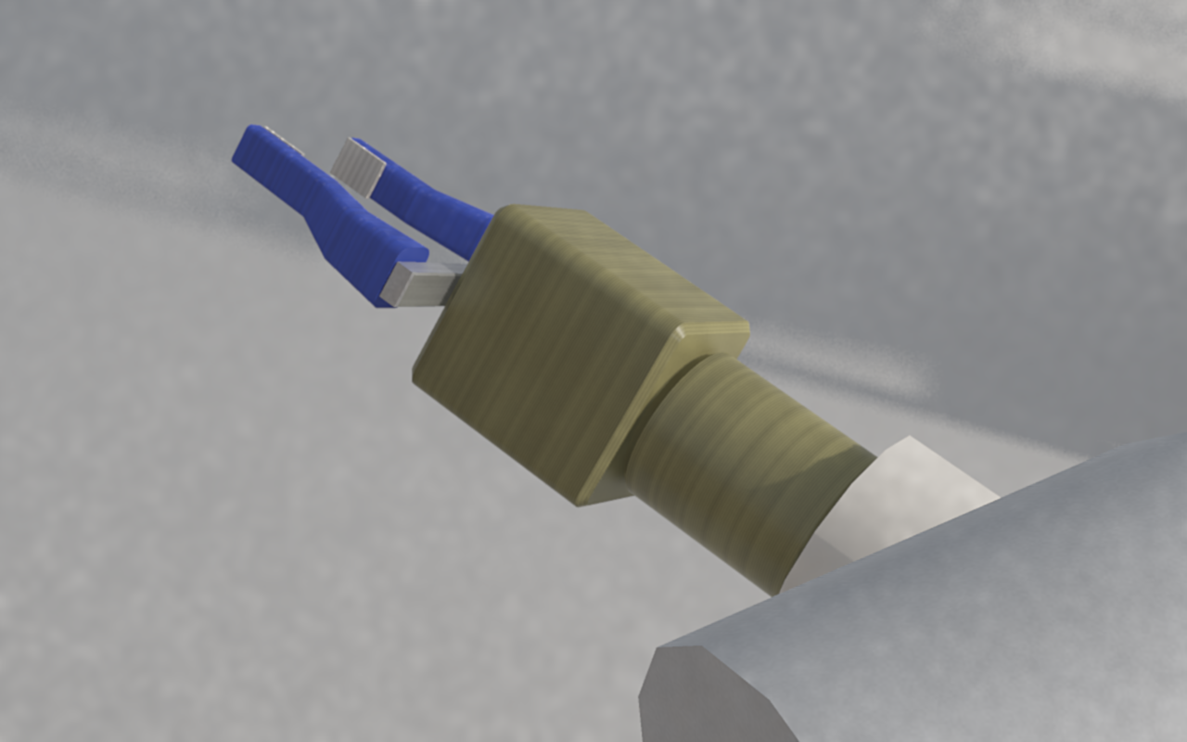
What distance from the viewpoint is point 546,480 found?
48.8 cm

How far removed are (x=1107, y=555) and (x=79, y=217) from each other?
0.818 meters

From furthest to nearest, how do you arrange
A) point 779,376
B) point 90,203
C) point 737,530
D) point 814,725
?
point 90,203
point 779,376
point 737,530
point 814,725

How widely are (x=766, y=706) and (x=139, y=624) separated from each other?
613 mm

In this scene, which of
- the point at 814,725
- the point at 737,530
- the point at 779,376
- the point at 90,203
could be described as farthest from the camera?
the point at 90,203

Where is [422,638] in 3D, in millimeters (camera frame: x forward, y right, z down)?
(823, -72, 113)

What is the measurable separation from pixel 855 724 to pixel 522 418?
0.247 metres

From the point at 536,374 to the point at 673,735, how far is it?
205 millimetres

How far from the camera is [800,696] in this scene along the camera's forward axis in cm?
25.4

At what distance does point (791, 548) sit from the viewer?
0.462 metres

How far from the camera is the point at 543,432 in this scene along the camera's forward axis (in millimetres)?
487

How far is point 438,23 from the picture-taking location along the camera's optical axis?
44.72 inches

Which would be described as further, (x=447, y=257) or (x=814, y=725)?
(x=447, y=257)

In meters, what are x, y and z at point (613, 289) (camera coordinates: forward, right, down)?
(0.478, 0.005, -0.020)

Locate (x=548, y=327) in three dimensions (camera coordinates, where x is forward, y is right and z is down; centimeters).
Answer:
(48.5, -1.1, -1.1)

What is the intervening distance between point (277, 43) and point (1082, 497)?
895 mm

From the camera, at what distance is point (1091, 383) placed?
0.938 m

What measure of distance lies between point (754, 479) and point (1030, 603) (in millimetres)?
202

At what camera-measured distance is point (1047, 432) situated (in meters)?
0.914

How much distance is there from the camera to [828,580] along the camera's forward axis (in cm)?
28.7

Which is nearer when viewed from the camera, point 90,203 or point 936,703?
point 936,703

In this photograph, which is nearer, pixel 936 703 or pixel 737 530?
pixel 936 703

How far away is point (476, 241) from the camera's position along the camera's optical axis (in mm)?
557
